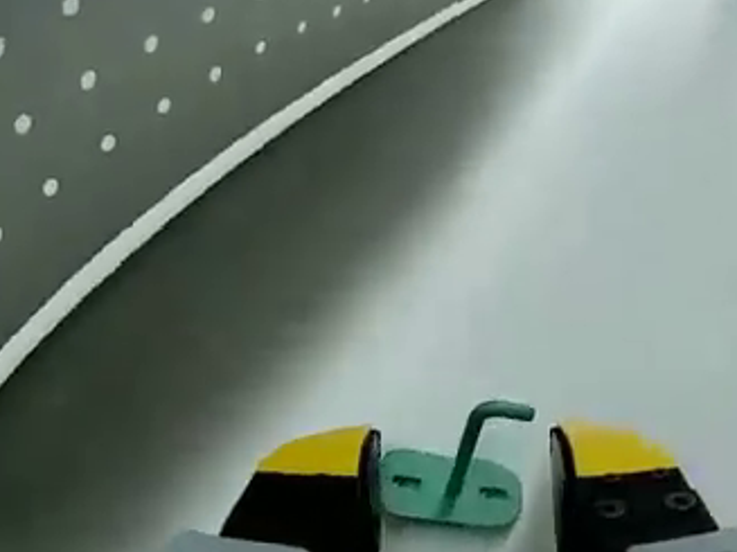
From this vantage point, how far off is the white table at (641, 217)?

About 20.7 cm.

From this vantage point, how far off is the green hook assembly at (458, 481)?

About 12.6 cm.

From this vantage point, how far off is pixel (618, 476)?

About 7.8 cm.

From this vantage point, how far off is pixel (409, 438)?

About 14.7 cm.

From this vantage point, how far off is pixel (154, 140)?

About 16.4 cm.

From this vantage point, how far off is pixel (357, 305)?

About 17.5 cm.

